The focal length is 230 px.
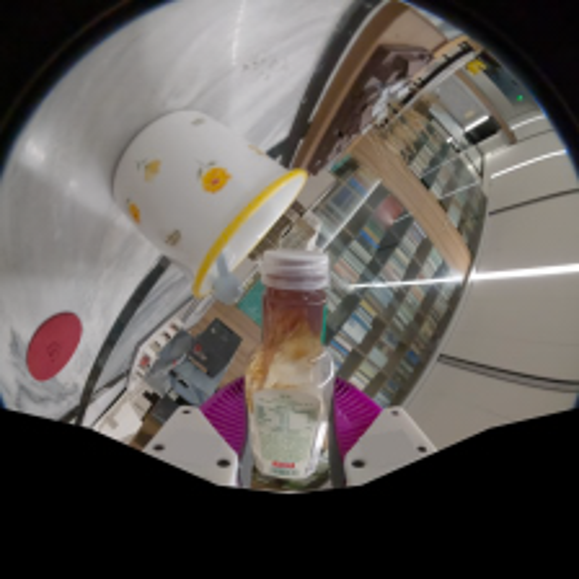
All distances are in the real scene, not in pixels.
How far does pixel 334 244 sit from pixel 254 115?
2.252 m

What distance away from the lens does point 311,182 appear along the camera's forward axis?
0.653 meters

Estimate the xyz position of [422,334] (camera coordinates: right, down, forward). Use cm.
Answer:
(177.2, 61.2, 260.2)

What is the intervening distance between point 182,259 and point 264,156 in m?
0.066

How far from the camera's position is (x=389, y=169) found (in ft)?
8.317

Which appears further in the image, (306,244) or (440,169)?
(440,169)

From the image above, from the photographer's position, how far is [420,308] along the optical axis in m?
2.587

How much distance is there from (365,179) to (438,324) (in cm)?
220.3

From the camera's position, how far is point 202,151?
8.5 cm

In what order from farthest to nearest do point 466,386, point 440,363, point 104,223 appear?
1. point 440,363
2. point 466,386
3. point 104,223

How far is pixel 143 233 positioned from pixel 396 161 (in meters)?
3.439

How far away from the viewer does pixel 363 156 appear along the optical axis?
8.065ft

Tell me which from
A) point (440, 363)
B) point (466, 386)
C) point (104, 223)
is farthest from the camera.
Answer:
point (440, 363)

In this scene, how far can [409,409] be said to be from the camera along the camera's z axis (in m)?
2.411

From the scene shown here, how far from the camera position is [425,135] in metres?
2.778

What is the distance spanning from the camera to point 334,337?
2319mm

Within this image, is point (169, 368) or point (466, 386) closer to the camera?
point (169, 368)

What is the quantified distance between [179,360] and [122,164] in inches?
20.54

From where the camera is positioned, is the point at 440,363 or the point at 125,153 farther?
the point at 440,363

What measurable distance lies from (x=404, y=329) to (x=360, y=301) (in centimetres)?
76.1

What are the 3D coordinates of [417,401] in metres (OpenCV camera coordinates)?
(1.720, 1.525, 2.399)

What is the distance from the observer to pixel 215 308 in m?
2.015

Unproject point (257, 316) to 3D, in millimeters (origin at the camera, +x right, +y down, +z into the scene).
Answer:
(-313, 265, 2140)
